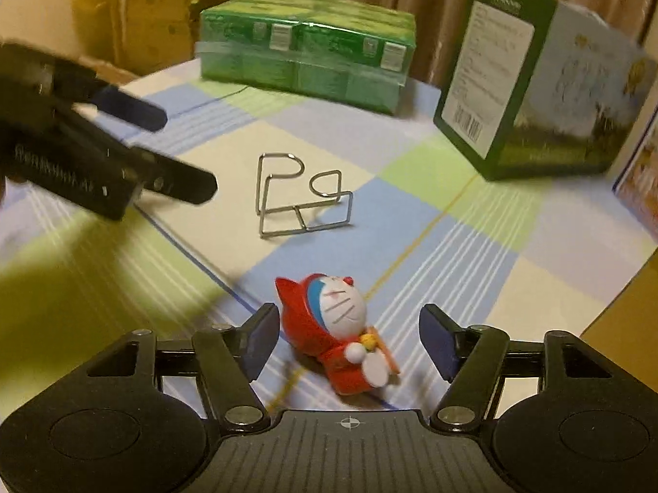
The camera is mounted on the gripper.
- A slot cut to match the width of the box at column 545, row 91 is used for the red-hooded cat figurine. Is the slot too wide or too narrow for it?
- Too wide.
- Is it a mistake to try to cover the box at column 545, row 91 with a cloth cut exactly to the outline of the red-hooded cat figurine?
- Yes.
